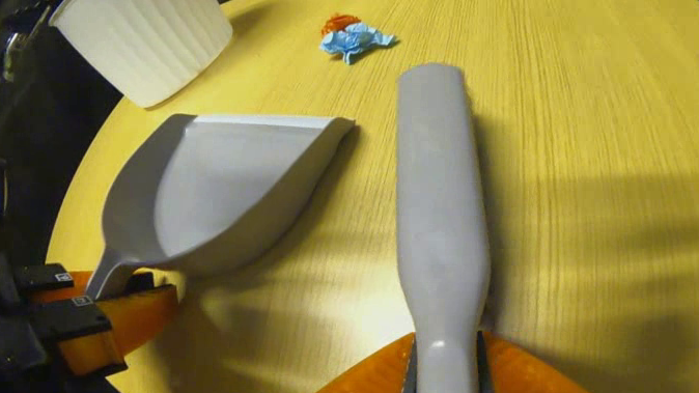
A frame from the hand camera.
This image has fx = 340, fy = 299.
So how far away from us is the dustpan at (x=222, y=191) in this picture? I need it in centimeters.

About 25.9 centimeters.

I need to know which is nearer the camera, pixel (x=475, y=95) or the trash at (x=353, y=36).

Pixel (x=475, y=95).

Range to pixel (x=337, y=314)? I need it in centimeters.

About 17.2 centimeters.

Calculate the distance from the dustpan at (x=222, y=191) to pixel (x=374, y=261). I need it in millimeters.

About 150 millimeters.

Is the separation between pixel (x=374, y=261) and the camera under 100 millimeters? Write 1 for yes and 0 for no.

0

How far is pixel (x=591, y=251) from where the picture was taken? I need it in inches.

About 5.2 inches.

